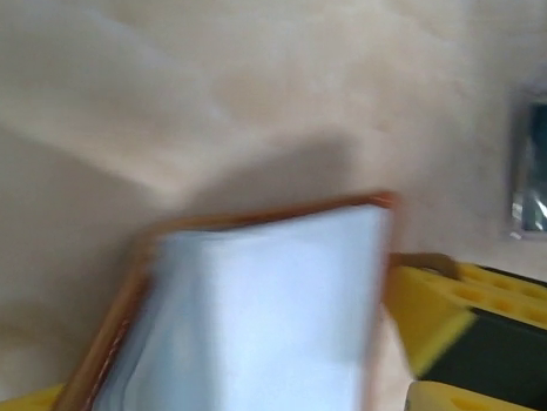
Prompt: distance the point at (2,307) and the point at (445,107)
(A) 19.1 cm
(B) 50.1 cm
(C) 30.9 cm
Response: A

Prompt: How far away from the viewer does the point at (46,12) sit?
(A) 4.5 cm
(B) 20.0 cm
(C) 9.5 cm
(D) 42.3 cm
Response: C

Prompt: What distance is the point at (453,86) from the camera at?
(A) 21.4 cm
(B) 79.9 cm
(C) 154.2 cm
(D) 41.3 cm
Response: A

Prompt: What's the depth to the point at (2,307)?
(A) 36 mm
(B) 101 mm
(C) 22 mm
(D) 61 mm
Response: B

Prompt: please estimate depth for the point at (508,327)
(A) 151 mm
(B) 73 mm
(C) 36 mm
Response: A

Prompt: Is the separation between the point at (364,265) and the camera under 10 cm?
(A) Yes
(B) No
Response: B

